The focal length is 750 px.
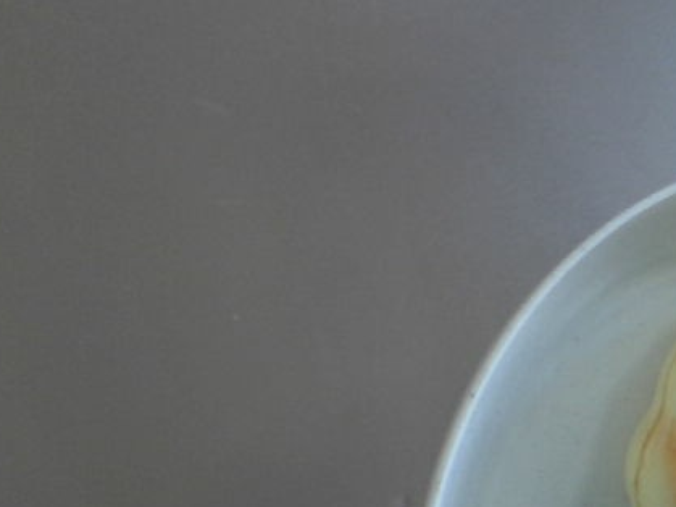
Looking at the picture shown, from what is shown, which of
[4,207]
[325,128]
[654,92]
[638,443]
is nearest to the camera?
[638,443]

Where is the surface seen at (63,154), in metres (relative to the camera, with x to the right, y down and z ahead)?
(-0.068, -0.025, 0.188)

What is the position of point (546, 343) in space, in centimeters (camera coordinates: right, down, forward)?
(4.7, 2.0, 16.7)

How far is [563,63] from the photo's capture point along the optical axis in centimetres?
22.6

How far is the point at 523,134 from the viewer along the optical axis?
0.223 metres

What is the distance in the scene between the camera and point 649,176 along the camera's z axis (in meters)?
0.235

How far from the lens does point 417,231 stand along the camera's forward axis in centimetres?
21.4

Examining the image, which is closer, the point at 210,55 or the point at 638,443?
the point at 638,443

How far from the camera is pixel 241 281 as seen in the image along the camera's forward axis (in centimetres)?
20.1

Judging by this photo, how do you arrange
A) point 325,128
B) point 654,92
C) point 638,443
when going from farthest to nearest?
point 654,92
point 325,128
point 638,443

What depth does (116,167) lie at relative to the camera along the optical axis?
0.628ft

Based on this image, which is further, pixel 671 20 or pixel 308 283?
pixel 671 20

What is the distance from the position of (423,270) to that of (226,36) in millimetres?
84

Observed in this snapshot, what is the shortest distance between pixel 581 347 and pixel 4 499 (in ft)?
0.467

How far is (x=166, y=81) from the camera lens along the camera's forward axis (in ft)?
0.637

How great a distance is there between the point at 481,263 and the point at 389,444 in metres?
0.058

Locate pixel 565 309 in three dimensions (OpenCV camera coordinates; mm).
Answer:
(51, 12, 167)

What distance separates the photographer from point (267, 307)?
20.3cm

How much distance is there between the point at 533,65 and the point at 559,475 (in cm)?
12.0

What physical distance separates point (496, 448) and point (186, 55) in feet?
0.406

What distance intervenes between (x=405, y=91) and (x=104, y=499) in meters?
0.135

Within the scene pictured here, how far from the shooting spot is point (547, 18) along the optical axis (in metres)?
0.224

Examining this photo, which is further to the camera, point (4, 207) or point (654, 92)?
point (654, 92)
